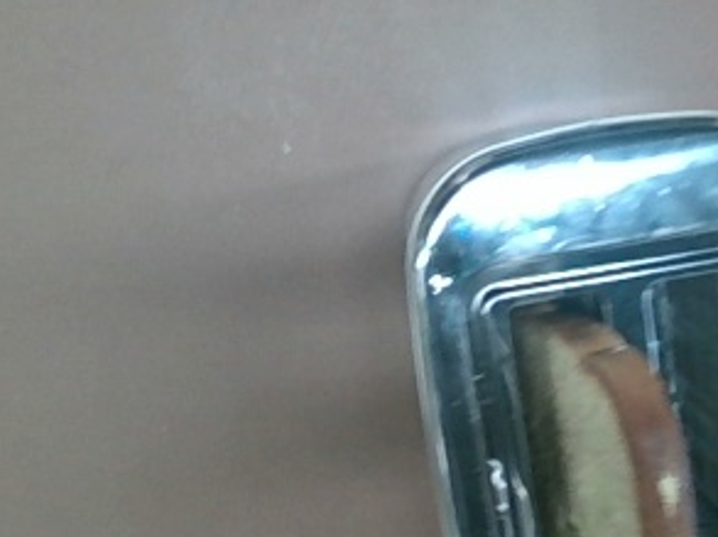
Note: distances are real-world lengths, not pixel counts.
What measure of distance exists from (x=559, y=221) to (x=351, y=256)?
203mm

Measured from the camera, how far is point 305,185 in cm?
51.7

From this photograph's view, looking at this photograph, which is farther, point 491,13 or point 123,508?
point 123,508

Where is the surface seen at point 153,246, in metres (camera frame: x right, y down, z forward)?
(-0.109, -0.011, 0.524)

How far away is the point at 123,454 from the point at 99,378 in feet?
0.146

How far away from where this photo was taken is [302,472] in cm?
53.6

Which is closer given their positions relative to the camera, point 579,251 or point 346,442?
point 579,251

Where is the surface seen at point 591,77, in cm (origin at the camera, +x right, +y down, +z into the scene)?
(12.6, -10.3, 50.4)

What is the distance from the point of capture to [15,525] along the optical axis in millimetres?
546

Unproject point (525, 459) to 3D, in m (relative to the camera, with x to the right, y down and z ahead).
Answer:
(0.062, 0.071, 0.343)

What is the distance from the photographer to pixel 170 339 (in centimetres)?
53.0

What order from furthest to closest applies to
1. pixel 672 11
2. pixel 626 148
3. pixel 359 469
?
pixel 359 469 > pixel 672 11 > pixel 626 148

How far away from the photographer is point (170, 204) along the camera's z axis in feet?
1.710

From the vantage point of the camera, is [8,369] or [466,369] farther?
[8,369]

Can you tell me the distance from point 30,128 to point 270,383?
0.183m

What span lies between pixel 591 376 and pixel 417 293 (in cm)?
7.0

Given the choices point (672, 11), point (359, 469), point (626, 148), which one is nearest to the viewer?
point (626, 148)

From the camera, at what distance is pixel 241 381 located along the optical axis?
0.531 metres

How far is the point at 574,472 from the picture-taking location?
343 millimetres

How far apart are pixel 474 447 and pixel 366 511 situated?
21.0 cm

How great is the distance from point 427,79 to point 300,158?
0.261 feet

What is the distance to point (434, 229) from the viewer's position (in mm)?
337

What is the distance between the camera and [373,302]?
0.523 meters
